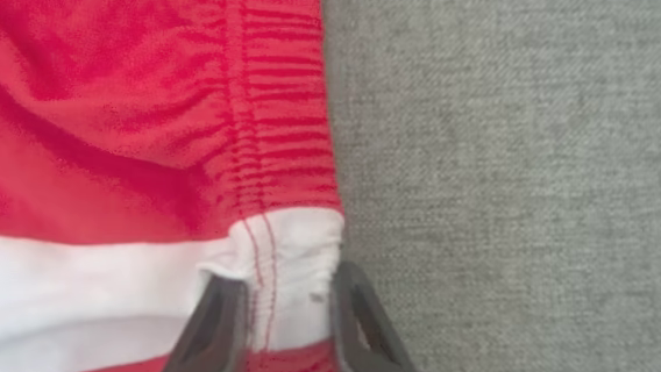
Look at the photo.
The distance of the surface at (315, 245) from the surface at (141, 151) is about 1.6 inches.
The vector from the surface at (56, 264) to the surface at (6, 243) has a length of 0.5 inches.
The surface at (185, 245) and the surface at (132, 251) are 0.4 inches apart.
From where the picture was taken, the surface at (141, 151) is about 4.5 inches away.
Looking through the camera, the surface at (406, 78) is about 4.5 inches away.
Judging by eye, the surface at (6, 243) is 4.4 inches from the camera.
In this image, the depth of the surface at (56, 264) is roughly 4.3 inches.
